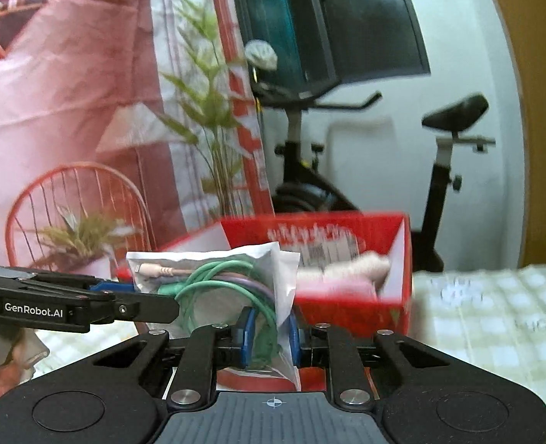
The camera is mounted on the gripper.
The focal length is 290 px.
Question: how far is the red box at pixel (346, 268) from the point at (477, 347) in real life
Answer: 19 centimeters

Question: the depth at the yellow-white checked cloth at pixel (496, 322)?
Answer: 27 centimeters

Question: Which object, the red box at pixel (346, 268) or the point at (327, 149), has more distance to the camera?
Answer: The point at (327, 149)

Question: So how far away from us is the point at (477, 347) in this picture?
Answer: 25 centimeters

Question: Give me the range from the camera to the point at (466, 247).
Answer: 104 centimeters

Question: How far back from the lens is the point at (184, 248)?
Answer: 41 centimeters

